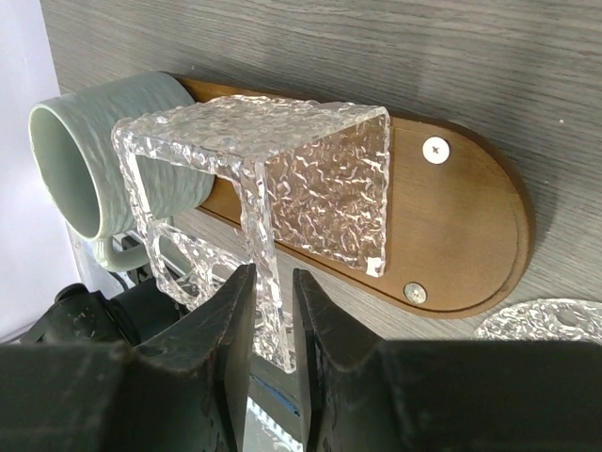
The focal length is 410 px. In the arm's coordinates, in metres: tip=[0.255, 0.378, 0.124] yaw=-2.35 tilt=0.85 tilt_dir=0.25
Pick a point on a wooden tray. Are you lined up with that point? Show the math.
Wooden tray: at (461, 214)
Going straight down, the gripper lands at: (386, 208)
Error right in the image ≈ 0.035 m
Error up in the image ≈ 0.008 m
Image right, in the arm's axes = (cos(yaw), sin(yaw)) = (cos(-2.35), sin(-2.35)) = (-0.703, -0.711)
Image up, in the arm's axes = (-sin(yaw), cos(yaw)) = (0.711, -0.703)
Move = error right * image right + error up * image up = 0.035 * (-0.703, -0.711) + 0.008 * (0.711, -0.703) = (-0.019, -0.031) m
Target = tip + move = (0.255, 0.378) + (-0.019, -0.031) = (0.236, 0.347) m
Length of the move = sqrt((-0.019)^2 + (-0.031)^2) = 0.036 m
Lined up (within 0.02 m)? 0.036 >= 0.02, so no
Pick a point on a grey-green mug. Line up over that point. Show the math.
Grey-green mug: at (73, 118)
Going straight down, the gripper lands at: (386, 208)
Error right in the image ≈ -0.150 m
Error up in the image ≈ 0.033 m
Image right, in the arm's axes = (cos(yaw), sin(yaw)) = (cos(-2.35), sin(-2.35)) = (-0.703, -0.711)
Image up, in the arm's axes = (-sin(yaw), cos(yaw)) = (0.711, -0.703)
Move = error right * image right + error up * image up = -0.150 * (-0.703, -0.711) + 0.033 * (0.711, -0.703) = (0.129, 0.083) m
Target = tip + move = (0.255, 0.378) + (0.129, 0.083) = (0.384, 0.461) m
Length of the move = sqrt(0.129^2 + 0.083^2) = 0.153 m
Already lined up (within 0.02 m)? 0.153 >= 0.02, so no
